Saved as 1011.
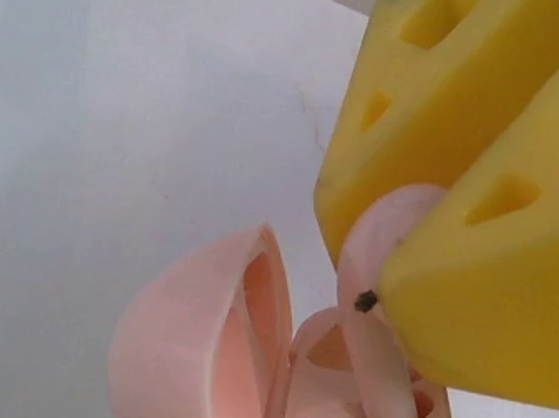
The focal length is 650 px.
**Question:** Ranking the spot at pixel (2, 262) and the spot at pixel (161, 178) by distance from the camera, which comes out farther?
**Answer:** The spot at pixel (161, 178), by depth.

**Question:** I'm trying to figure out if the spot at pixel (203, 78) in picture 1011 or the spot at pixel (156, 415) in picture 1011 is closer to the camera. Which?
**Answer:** That would be the spot at pixel (156, 415) in picture 1011.

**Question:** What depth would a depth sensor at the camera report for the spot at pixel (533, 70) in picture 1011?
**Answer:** About 70 millimeters.

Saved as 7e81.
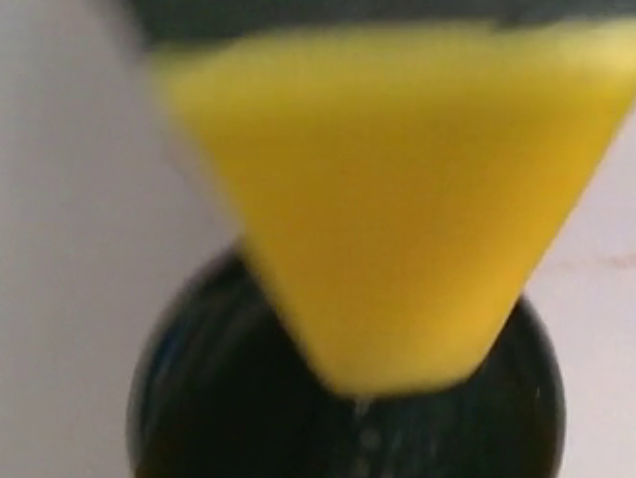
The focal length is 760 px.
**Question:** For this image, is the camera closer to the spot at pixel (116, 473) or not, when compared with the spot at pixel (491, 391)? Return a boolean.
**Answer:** False

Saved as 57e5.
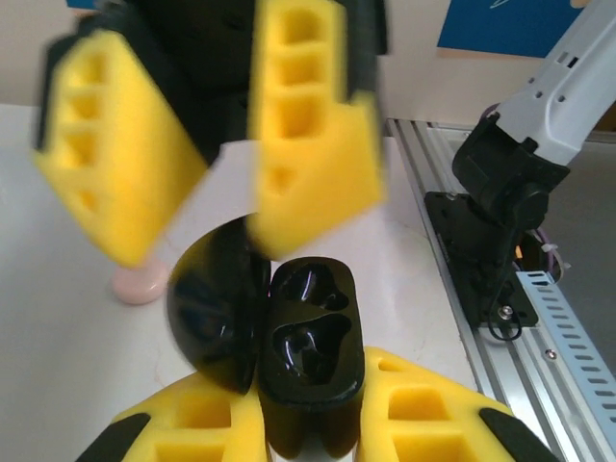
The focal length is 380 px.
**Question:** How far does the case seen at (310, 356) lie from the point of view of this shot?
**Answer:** I'd estimate 77 millimeters.

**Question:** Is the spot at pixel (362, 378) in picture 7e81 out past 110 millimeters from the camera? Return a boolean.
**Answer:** False

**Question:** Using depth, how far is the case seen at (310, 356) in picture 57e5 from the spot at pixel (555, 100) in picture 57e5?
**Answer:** I'd say 312 millimeters.

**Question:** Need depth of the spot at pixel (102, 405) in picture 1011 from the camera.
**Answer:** Looks like 210 millimeters.

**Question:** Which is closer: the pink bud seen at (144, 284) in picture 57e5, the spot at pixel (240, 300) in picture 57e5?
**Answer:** It's the spot at pixel (240, 300) in picture 57e5.

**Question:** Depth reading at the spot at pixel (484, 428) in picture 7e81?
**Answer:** Looks like 81 millimeters.

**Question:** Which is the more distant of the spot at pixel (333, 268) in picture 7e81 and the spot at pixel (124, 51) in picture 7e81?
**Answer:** That's the spot at pixel (124, 51) in picture 7e81.

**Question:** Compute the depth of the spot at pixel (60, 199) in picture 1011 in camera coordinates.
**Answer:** Roughly 281 millimeters.

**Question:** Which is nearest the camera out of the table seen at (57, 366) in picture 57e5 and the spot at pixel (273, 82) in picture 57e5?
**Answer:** The spot at pixel (273, 82) in picture 57e5, I think.

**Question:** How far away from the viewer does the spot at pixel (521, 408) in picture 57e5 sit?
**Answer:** Estimated at 309 millimeters.

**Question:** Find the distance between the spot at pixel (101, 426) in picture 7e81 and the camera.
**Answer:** Looks like 224 millimeters.

